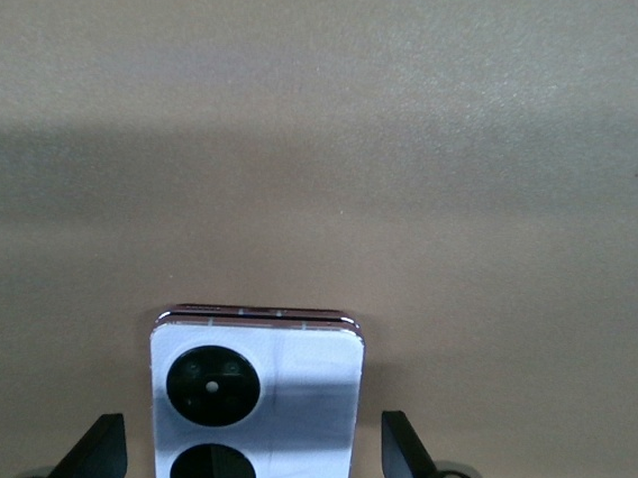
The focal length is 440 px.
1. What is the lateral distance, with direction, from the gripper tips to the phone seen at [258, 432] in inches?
0.1 inches right.
